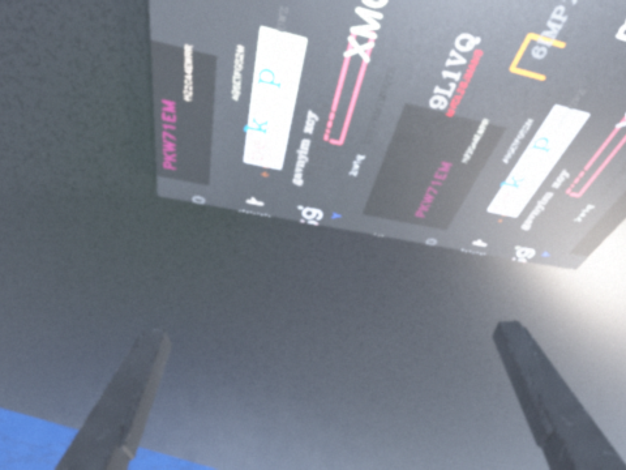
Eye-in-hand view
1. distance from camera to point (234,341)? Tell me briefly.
The depth of point (234,341) is 11.8 inches.
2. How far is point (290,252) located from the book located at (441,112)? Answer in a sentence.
The vector from point (290,252) to the book located at (441,112) has a length of 4.7 inches.
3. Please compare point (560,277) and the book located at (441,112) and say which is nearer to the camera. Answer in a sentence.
Weighing point (560,277) against the book located at (441,112) for camera distance, the nearer is the book located at (441,112).
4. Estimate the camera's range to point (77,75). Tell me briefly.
The camera is separated from point (77,75) by 6.7 inches.
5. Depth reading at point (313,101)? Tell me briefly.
The photo places point (313,101) at a depth of 6.4 inches.
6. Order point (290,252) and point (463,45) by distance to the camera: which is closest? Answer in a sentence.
From the camera's viewpoint, the closer of point (290,252) and point (463,45) is point (463,45).
